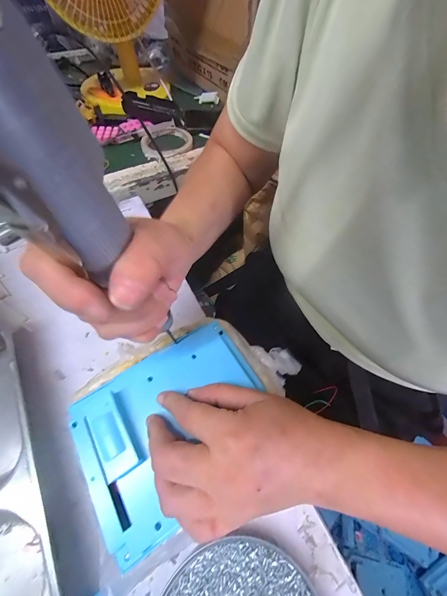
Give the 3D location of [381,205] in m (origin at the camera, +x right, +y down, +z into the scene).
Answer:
(0.107, -0.062, 0.164)

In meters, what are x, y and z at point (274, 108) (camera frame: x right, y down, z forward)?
(0.045, -0.169, 0.216)

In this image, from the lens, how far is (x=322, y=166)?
0.602 feet

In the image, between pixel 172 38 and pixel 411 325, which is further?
pixel 172 38

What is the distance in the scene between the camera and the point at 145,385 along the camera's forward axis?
0.222 metres

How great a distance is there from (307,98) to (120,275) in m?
0.195

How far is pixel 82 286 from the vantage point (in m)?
0.115

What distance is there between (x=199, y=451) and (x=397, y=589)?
93.8cm

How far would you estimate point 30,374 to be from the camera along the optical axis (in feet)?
0.877

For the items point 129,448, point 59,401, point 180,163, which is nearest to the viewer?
point 129,448

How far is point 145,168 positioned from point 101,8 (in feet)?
0.852

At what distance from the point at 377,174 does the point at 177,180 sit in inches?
14.30

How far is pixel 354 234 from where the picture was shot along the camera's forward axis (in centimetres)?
18.4

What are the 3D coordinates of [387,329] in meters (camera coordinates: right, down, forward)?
(0.129, 0.025, 0.192)

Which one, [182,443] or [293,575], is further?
[293,575]

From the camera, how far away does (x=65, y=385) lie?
27.1 cm

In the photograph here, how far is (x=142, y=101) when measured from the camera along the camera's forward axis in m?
0.509

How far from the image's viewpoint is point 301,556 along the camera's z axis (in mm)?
212

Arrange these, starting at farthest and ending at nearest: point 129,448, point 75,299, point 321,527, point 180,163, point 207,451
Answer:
point 180,163
point 321,527
point 129,448
point 207,451
point 75,299

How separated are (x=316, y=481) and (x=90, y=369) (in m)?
0.249

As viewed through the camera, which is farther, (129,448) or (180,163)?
(180,163)

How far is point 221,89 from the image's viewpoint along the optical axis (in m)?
0.544

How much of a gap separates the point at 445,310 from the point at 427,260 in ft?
0.118
